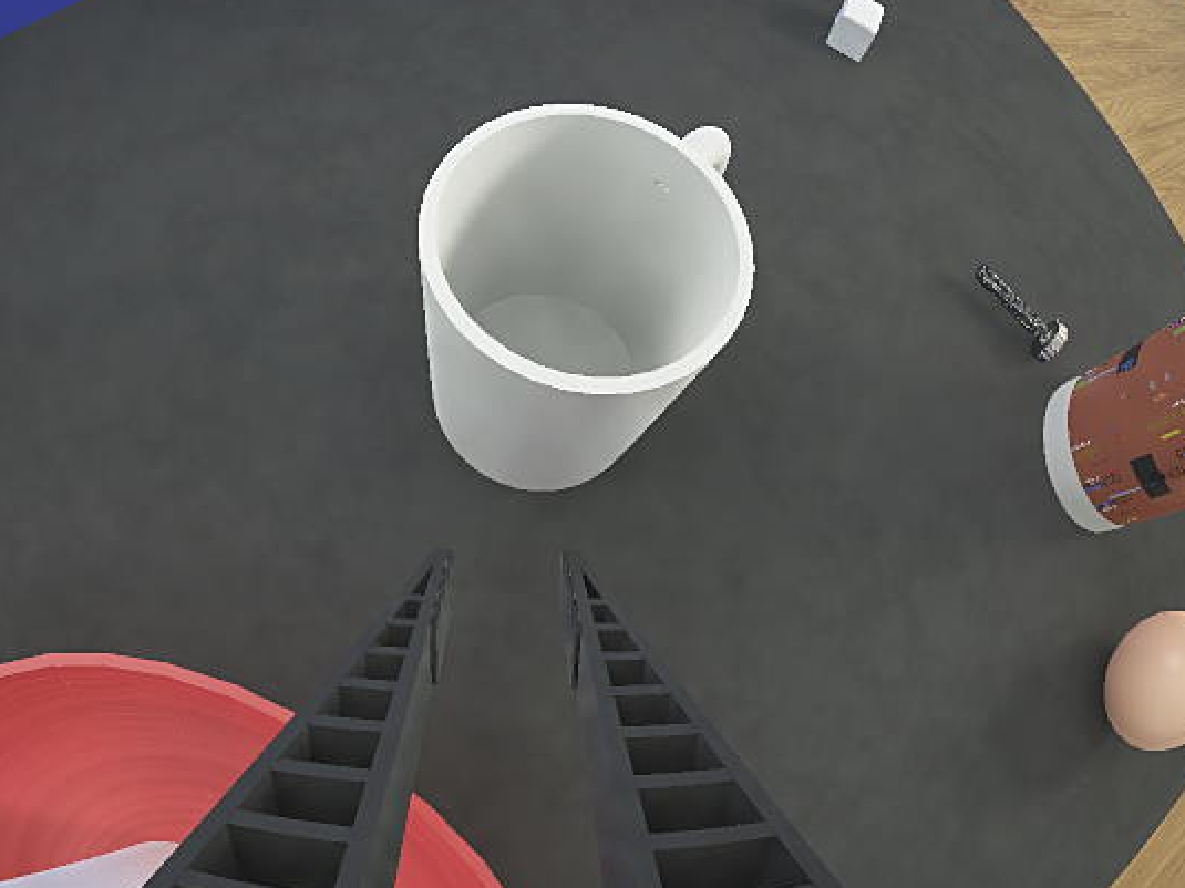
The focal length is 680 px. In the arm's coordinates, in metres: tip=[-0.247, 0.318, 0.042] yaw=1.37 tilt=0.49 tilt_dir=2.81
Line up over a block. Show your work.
Block: pixel (856, 25)
Spot straight below the gripper: (499, 580)
Error right in the image: about 0.163 m
Error up in the image: about 0.242 m
Image right, in the arm's axes = (cos(yaw), sin(yaw)) = (cos(1.37), sin(1.37)) = (0.199, 0.980)
Image up, in the arm's axes = (-sin(yaw), cos(yaw)) = (-0.980, 0.199)
Move = error right * image right + error up * image up = 0.163 * (0.199, 0.980) + 0.242 * (-0.980, 0.199) = (-0.205, 0.208) m
Goal = tip + move = (-0.247, 0.318) + (-0.205, 0.208) = (-0.452, 0.526) m
Length of the move = sqrt((-0.205)^2 + 0.208^2) = 0.292 m
Lined up before the move (within 0.02 m)? 0.292 >= 0.02, so no
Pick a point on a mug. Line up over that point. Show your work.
Mug: pixel (574, 284)
Spot straight below the gripper: (499, 580)
Error right in the image: about 0.021 m
Error up in the image: about 0.088 m
Image right, in the arm's axes = (cos(yaw), sin(yaw)) = (cos(1.37), sin(1.37)) = (0.199, 0.980)
Image up, in the arm's axes = (-sin(yaw), cos(yaw)) = (-0.980, 0.199)
Move = error right * image right + error up * image up = 0.021 * (0.199, 0.980) + 0.088 * (-0.980, 0.199) = (-0.082, 0.038) m
Goal = tip + move = (-0.247, 0.318) + (-0.082, 0.038) = (-0.329, 0.356) m
Length of the move = sqrt((-0.082)^2 + 0.038^2) = 0.090 m
Lined up before the move (within 0.02 m)? 0.090 >= 0.02, so no
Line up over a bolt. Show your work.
Bolt: pixel (1024, 317)
Spot straight below the gripper: (499, 580)
Error right in the image: about 0.216 m
Error up in the image: about 0.094 m
Image right, in the arm's axes = (cos(yaw), sin(yaw)) = (cos(1.37), sin(1.37)) = (0.199, 0.980)
Image up, in the arm's axes = (-sin(yaw), cos(yaw)) = (-0.980, 0.199)
Move = error right * image right + error up * image up = 0.216 * (0.199, 0.980) + 0.094 * (-0.980, 0.199) = (-0.049, 0.230) m
Goal = tip + move = (-0.247, 0.318) + (-0.049, 0.230) = (-0.296, 0.548) m
Length of the move = sqrt((-0.049)^2 + 0.230^2) = 0.235 m
Lined up before the move (within 0.02 m)? 0.235 >= 0.02, so no
